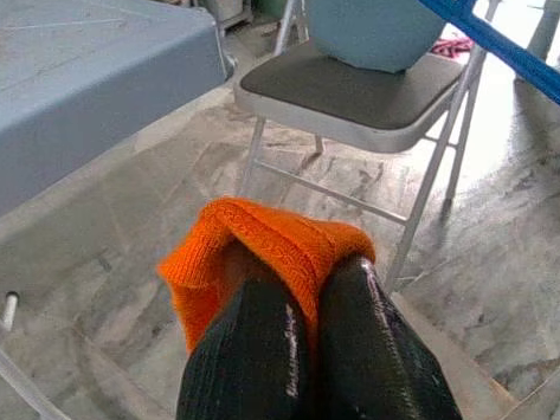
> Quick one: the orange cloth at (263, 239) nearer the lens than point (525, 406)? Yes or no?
yes
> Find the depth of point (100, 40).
11.8 inches
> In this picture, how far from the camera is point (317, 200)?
47.2 inches
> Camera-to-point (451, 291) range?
38.6 inches
